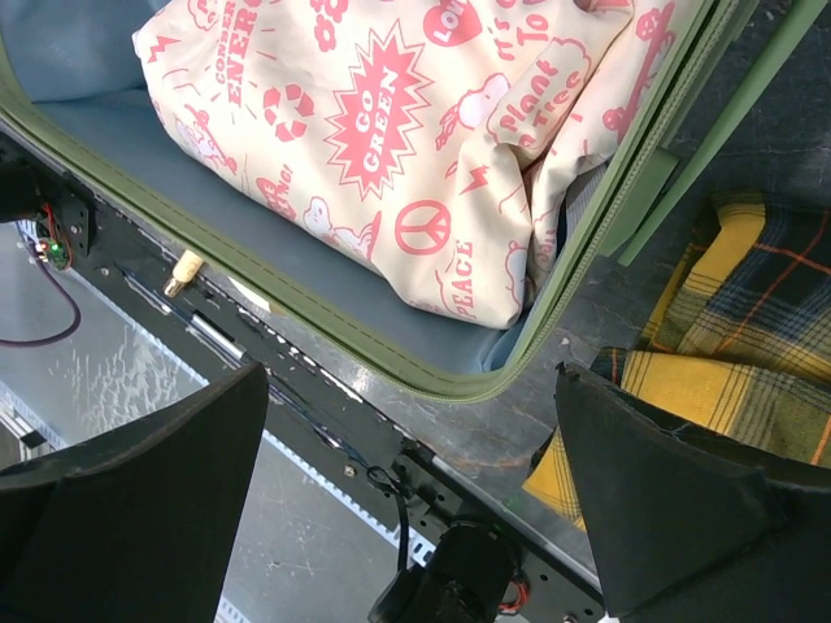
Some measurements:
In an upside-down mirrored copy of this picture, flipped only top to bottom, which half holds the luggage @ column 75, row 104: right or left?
Left
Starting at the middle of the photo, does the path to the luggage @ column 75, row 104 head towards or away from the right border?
Away from
